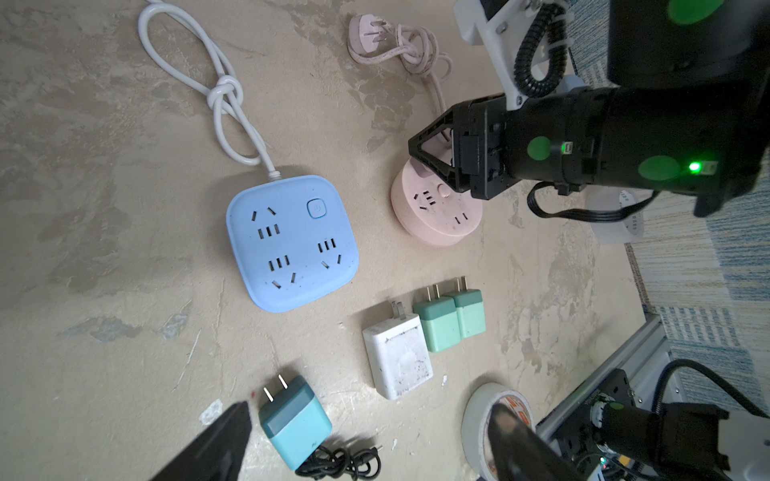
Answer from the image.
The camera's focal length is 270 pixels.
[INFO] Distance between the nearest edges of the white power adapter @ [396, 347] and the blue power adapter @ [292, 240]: 0.047 m
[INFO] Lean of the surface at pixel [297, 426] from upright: 87 degrees
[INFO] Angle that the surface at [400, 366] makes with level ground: 0 degrees
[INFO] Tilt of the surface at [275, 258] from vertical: 87 degrees
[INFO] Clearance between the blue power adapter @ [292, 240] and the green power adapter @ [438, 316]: 0.085 m
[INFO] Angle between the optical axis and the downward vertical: 31 degrees
